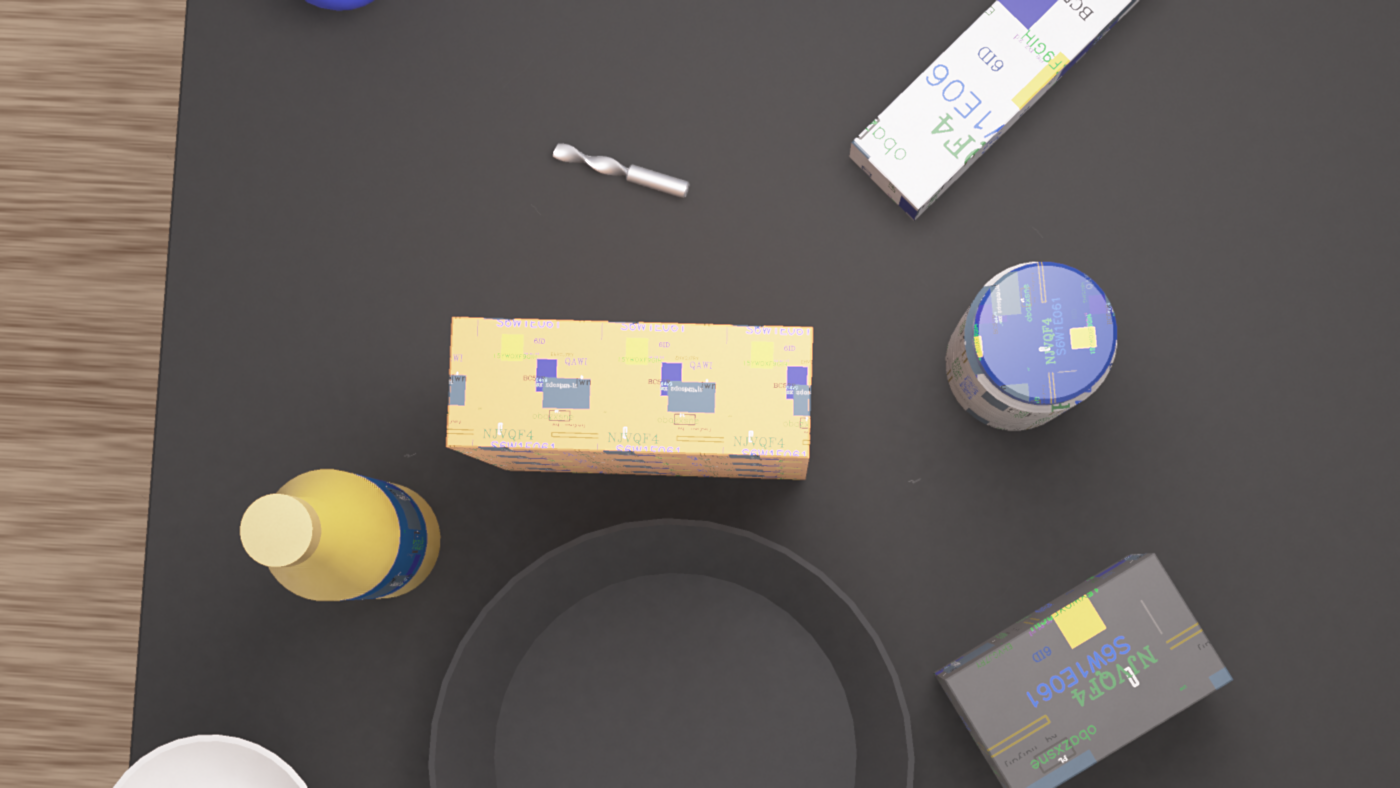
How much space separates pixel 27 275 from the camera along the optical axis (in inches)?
71.48

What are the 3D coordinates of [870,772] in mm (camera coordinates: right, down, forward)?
(86, 191, 1064)

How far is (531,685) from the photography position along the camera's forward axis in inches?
42.81

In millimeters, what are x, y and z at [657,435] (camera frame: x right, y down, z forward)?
(-18, 18, 901)

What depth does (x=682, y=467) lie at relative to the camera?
1012mm

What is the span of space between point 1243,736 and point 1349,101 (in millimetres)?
334

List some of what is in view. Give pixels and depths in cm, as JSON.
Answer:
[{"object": "box", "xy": [1083, 675], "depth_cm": 100.1}]

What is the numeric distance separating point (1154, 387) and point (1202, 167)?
118 millimetres

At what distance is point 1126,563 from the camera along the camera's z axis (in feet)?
3.41

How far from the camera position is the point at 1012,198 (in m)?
1.10

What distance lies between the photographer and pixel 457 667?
1050mm

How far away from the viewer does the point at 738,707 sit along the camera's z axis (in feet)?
3.55

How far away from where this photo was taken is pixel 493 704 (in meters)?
1.08

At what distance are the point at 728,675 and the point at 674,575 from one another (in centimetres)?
5.8

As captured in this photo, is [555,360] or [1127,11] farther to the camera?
[1127,11]

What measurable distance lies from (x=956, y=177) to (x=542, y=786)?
0.38 metres

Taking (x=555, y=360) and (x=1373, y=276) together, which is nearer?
(x=555, y=360)

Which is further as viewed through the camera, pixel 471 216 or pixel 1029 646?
pixel 471 216
